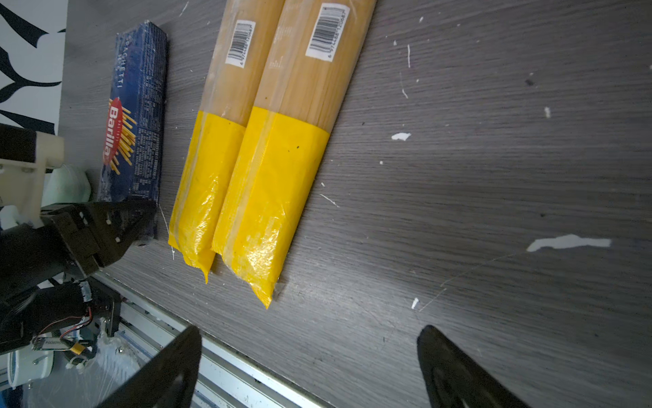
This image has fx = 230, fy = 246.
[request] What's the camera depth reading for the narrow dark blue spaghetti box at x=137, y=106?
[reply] Roughly 29.3 cm from the viewpoint.
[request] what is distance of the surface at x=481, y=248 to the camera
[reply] Looks like 14.7 cm.
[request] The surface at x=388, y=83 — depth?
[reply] 17.8 cm or so.
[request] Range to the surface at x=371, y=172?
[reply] Maybe 18.2 cm.
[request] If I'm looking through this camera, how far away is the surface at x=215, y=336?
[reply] Close to 25.6 cm.
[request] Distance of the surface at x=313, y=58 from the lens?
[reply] The surface at x=313, y=58 sits about 18.1 cm away.
